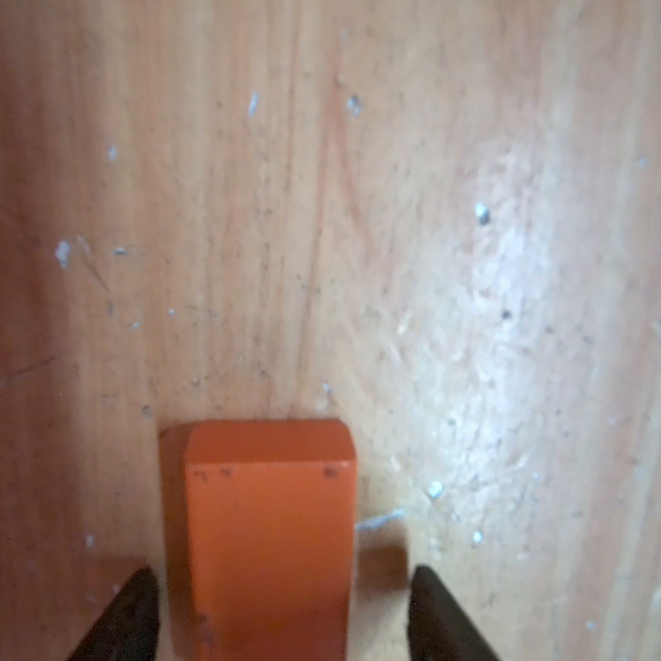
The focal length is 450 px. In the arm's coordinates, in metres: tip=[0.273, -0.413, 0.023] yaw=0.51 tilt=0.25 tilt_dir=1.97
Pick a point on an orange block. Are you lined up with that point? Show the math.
Orange block: pixel (269, 504)
Going straight down, the gripper lands at: (283, 590)
Offset right in the picture ≈ -0.002 m
Offset up in the picture ≈ 0.027 m
Picture right, in the arm's axes = (cos(yaw), sin(yaw)) = (cos(0.51), sin(0.51)) = (0.873, 0.488)
Picture up, in the arm's axes = (-sin(yaw), cos(yaw)) = (-0.488, 0.873)
Move = offset right · picture right + offset up · picture up = -0.002 · (0.873, 0.488) + 0.027 · (-0.488, 0.873) = (-0.015, 0.023) m
New position = tip + move = (0.273, -0.413) + (-0.015, 0.023) = (0.258, -0.390) m
Length of the move = √((-0.015)² + 0.023²) = 0.027 m
Lined up (within 0.02 m)? 0.027 ≥ 0.02, so no
